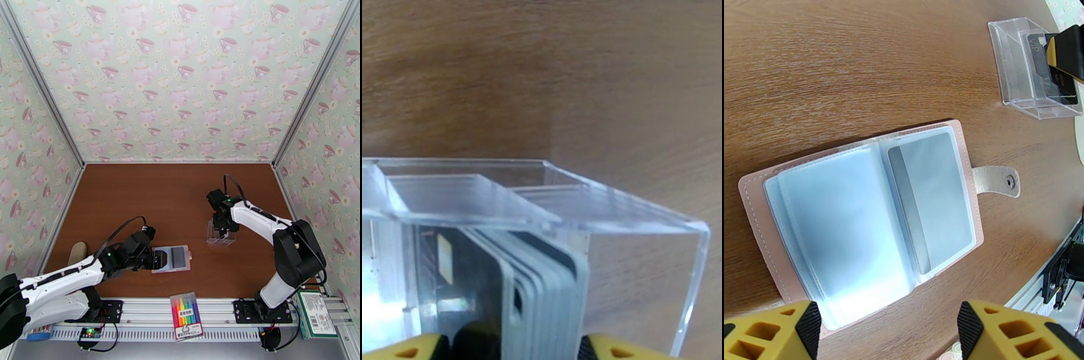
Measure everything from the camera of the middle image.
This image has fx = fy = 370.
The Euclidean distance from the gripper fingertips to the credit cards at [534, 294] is 0.030 m.
